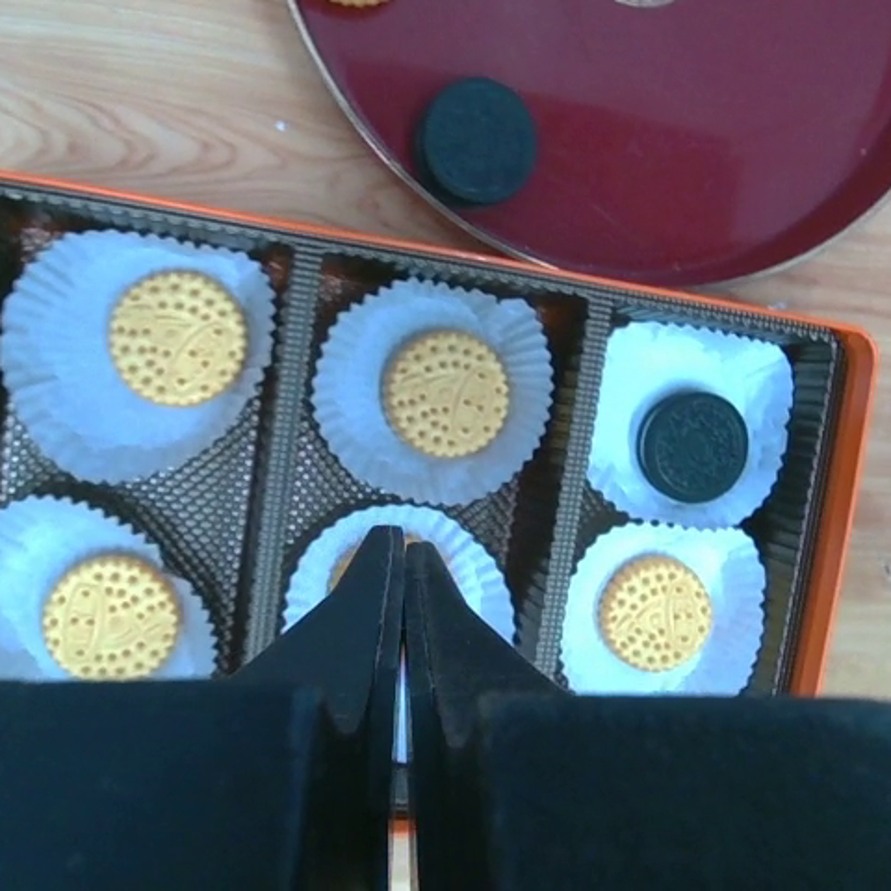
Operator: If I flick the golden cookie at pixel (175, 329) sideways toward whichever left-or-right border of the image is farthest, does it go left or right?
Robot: right
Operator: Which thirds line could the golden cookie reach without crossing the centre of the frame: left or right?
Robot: left
